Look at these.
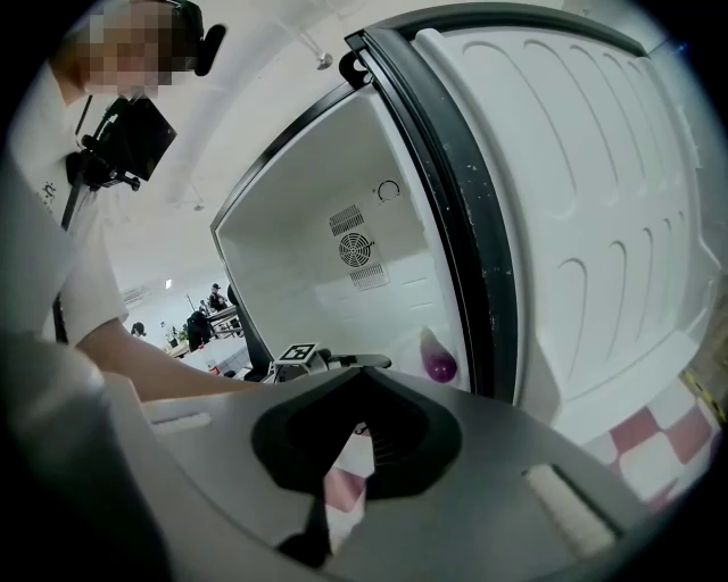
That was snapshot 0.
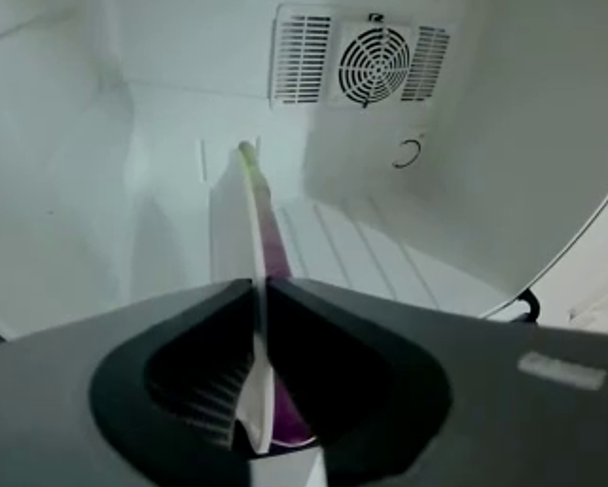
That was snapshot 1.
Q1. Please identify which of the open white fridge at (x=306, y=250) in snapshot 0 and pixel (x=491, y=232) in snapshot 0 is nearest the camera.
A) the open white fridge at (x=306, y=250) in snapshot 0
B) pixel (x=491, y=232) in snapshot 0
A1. B) pixel (x=491, y=232) in snapshot 0

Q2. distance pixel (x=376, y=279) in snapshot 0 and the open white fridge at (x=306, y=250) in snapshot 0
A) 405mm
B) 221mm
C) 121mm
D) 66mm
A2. B) 221mm

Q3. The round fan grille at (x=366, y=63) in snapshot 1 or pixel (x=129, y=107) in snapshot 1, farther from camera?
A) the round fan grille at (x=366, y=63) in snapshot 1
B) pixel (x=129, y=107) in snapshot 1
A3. A) the round fan grille at (x=366, y=63) in snapshot 1

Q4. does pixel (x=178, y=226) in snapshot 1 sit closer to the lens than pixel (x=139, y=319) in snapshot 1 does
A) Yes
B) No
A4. B) No

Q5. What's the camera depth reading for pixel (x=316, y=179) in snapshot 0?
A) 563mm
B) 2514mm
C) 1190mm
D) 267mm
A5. D) 267mm

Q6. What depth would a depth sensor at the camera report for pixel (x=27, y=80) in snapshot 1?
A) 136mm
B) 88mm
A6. B) 88mm

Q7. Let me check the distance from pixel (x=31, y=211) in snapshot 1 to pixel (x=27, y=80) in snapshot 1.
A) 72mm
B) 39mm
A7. A) 72mm

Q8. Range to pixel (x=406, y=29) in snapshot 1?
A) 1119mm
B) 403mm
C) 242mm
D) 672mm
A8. C) 242mm

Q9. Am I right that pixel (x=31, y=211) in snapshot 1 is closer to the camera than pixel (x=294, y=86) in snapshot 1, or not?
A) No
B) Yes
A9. B) Yes

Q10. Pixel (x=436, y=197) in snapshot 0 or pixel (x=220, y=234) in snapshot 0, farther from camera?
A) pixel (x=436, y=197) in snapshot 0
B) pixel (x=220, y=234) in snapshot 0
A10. B) pixel (x=220, y=234) in snapshot 0

